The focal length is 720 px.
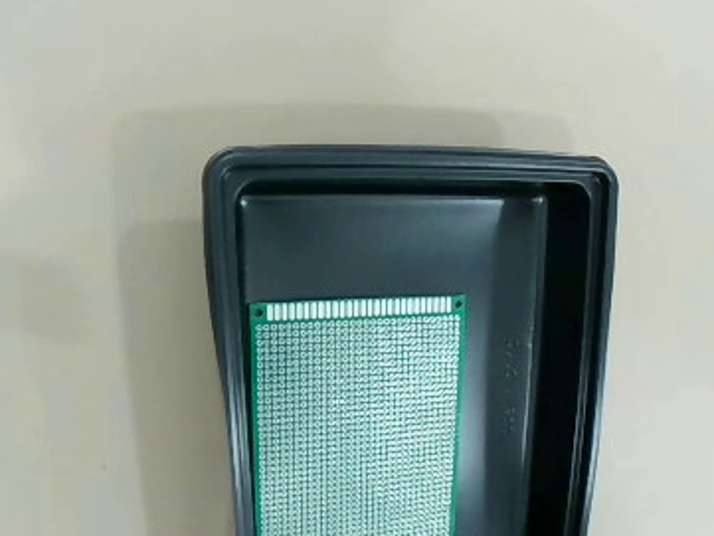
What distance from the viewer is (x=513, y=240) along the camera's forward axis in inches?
10.01

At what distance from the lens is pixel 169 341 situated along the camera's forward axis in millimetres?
228

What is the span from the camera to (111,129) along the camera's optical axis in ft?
0.71

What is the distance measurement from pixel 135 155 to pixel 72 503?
0.391ft

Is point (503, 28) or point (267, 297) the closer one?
point (267, 297)

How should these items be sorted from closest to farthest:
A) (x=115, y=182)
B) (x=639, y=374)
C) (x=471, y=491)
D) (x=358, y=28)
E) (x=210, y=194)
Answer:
(x=210, y=194) < (x=115, y=182) < (x=358, y=28) < (x=471, y=491) < (x=639, y=374)

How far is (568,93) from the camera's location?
0.27 meters

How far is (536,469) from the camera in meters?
0.27

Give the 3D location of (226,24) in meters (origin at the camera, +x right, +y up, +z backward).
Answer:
(-0.042, 0.081, -0.223)

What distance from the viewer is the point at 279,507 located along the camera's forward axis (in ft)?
0.79

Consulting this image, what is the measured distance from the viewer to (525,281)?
0.847 feet

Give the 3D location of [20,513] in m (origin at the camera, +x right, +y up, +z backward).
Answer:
(-0.116, -0.082, -0.215)

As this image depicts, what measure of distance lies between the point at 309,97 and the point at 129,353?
0.10m

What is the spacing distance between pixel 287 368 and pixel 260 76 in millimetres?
97

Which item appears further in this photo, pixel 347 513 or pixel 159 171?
pixel 347 513

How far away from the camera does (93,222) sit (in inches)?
8.51

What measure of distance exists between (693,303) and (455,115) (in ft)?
0.47

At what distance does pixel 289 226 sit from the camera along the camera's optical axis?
22.8 cm

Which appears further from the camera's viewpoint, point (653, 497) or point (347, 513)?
point (653, 497)

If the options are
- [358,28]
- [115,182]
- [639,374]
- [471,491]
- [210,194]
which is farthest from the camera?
[639,374]

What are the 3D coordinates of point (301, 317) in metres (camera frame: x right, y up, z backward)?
(-0.018, -0.016, -0.234)

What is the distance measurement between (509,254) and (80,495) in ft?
0.57

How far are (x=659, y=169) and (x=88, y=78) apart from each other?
22.6cm
